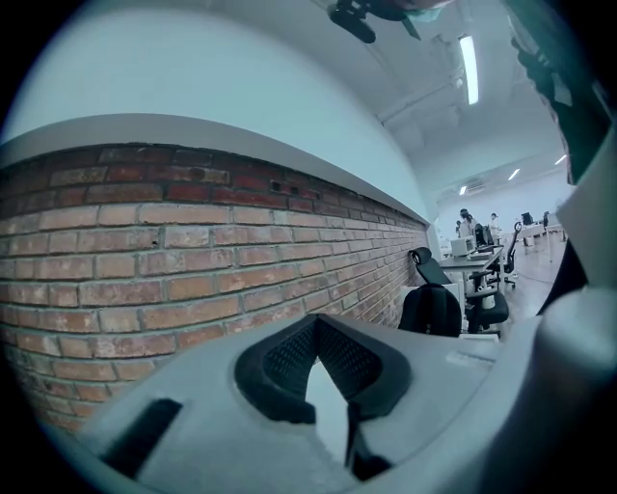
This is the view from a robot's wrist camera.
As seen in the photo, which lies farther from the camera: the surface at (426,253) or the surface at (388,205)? surface at (426,253)
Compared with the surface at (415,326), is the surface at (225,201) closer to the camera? yes
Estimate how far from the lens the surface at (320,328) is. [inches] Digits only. 3.9
